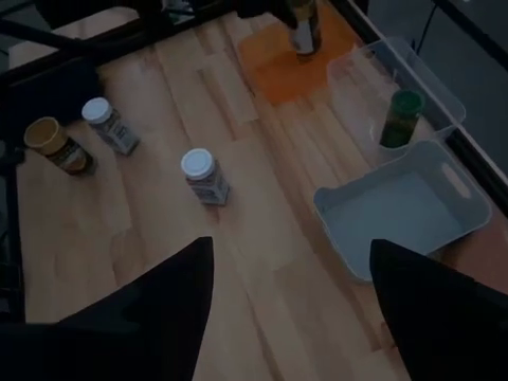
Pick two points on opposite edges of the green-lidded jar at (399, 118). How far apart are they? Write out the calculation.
Physical size: about 4.1 cm
Edges: (388, 116), (416, 123)
Size in the image = sqrt((416 - 388)^2 + (123 - 116)^2) = 29 px
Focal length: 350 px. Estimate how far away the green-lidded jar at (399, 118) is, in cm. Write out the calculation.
Distance from the camera = focal length * physical size / size in the image = 350 * 4.1 / 29 = 49.5 cm
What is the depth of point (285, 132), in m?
0.615
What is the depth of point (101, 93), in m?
0.703
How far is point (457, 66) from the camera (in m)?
1.631
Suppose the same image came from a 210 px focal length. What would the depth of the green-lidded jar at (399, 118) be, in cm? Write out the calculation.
Distance from the camera = focal length * physical size / size in the image = 210 * 4.1 / 29 = 29.7 cm
